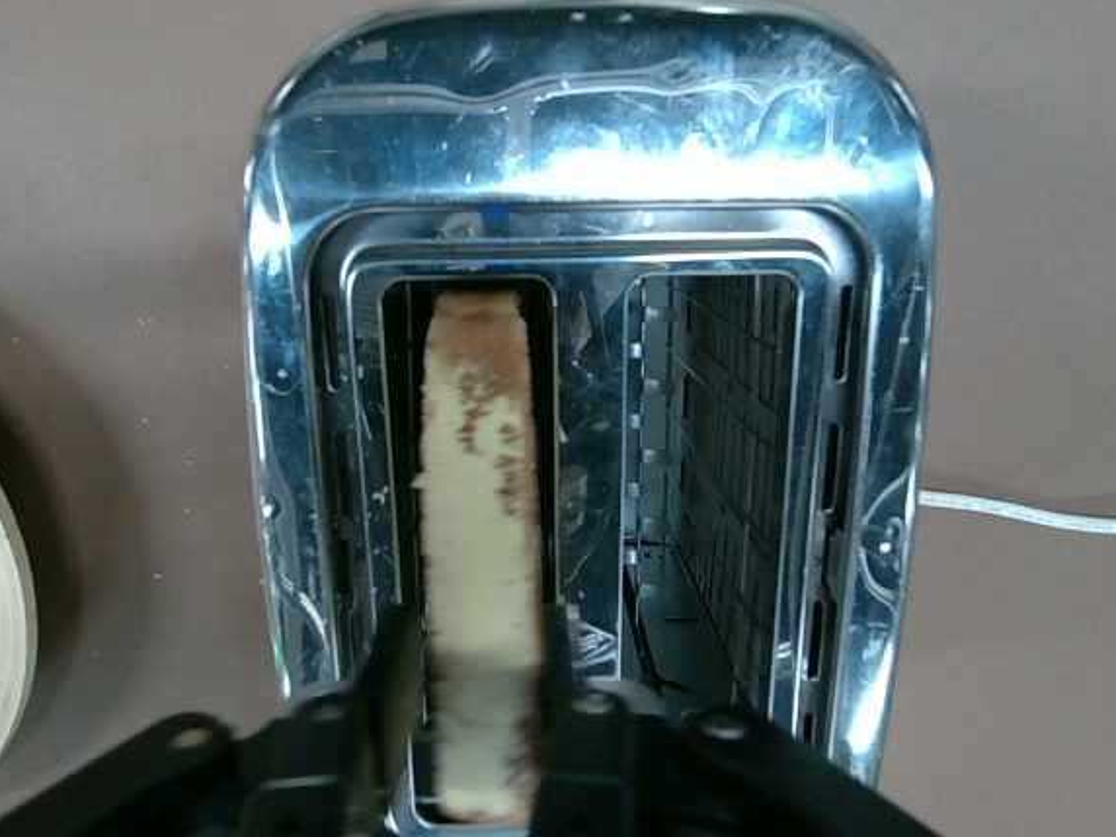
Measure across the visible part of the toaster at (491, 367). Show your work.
Actual span ≈ 14.8 cm
Edge pixels: (247, 350), (923, 398)
Span in the image = √((923 - 247)² + (398 - 350)²) = 678 px
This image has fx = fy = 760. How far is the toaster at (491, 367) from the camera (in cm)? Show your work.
Depth = focal length · actual span / span in the image = 760 · 14.8 / 678 = 16.6 cm
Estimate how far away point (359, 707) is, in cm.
12.2
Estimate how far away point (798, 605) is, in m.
0.185
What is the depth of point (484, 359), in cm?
14.6
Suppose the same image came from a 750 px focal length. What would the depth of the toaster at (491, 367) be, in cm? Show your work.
Depth = focal length · actual span / span in the image = 750 · 14.8 / 678 = 16.4 cm
